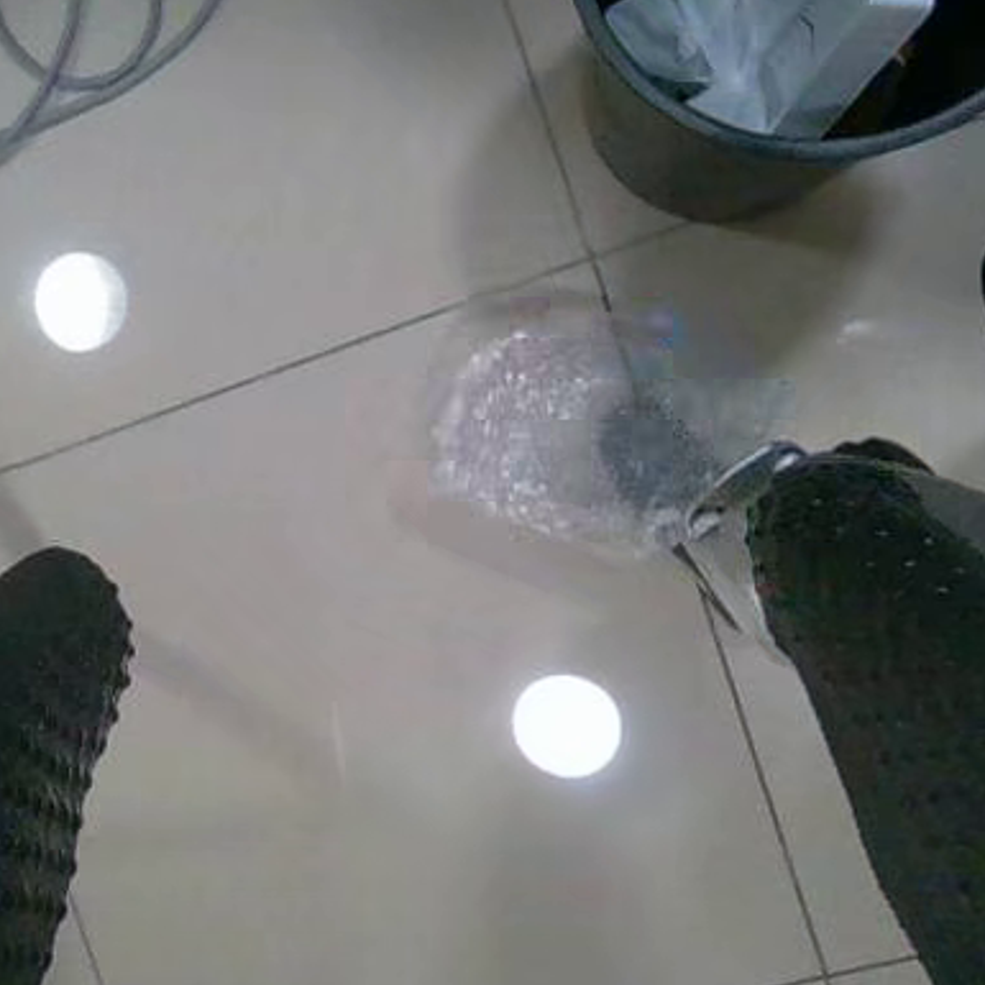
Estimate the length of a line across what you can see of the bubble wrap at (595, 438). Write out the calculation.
Actual span ≈ 16.2 cm
Opposite edges: (551, 533), (650, 323)
Span in pixels = √((650 - 551)² + (533 - 323)²) = 232 px
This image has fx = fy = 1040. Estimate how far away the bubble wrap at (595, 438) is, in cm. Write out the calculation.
Depth = focal length × actual span / span in pixels = 1040 × 16.2 / 232 = 72.6 cm
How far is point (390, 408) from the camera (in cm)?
75.5
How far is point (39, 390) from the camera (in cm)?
80.1
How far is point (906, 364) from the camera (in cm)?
69.9
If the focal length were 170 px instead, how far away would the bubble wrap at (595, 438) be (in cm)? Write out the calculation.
Depth = focal length × actual span / span in pixels = 170 × 16.2 / 232 = 11.9 cm
